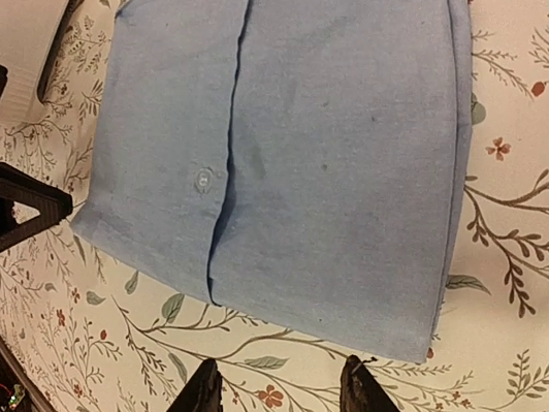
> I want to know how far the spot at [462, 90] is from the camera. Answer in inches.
The spot at [462, 90] sits about 5.7 inches away.
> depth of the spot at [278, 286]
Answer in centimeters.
17.3 centimeters or so.
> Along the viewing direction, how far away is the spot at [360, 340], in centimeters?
I'd say 15.2 centimeters.
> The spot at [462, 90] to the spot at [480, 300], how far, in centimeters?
Approximately 9.8 centimeters.
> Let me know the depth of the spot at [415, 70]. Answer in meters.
That's 0.153 meters.
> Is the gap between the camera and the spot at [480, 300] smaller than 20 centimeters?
Yes
